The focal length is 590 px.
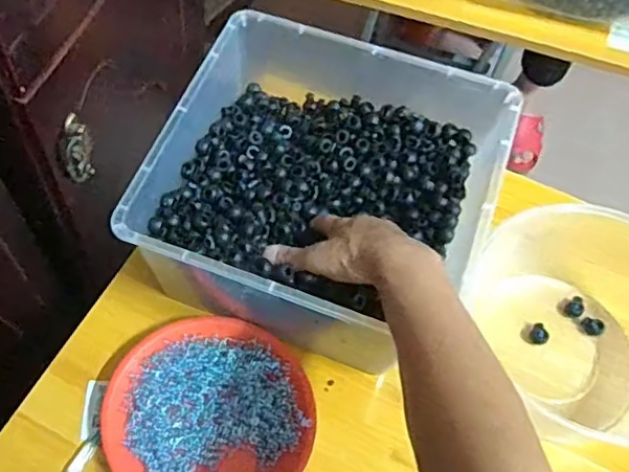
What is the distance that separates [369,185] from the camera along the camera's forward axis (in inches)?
25.14

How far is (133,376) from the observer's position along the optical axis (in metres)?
0.537

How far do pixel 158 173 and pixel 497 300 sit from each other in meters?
0.389

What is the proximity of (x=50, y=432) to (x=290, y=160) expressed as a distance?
0.366 meters

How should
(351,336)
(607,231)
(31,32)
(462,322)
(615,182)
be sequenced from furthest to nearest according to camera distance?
(615,182), (607,231), (351,336), (31,32), (462,322)

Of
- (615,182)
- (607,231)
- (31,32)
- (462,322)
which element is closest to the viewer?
(462,322)

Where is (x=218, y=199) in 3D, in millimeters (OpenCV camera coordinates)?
(-99, -35, 597)

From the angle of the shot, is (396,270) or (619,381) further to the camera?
(619,381)

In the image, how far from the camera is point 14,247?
630 mm

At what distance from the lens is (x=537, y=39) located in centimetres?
93.5

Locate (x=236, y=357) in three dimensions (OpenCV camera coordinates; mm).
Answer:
(-78, 119, 560)

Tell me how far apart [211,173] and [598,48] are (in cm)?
61.9

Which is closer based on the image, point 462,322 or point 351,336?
point 462,322

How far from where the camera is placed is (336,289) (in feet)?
1.734

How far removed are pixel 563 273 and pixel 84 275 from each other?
1.863ft

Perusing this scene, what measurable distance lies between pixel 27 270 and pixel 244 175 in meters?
0.283

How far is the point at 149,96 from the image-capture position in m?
0.759

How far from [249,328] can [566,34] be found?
64.5 cm

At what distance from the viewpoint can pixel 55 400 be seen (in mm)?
530

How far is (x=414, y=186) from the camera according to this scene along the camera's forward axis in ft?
2.102

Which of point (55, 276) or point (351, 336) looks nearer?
point (351, 336)

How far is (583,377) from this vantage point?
2.018 ft

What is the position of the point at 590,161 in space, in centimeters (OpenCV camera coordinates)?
(69.5, -17.7, 167.4)
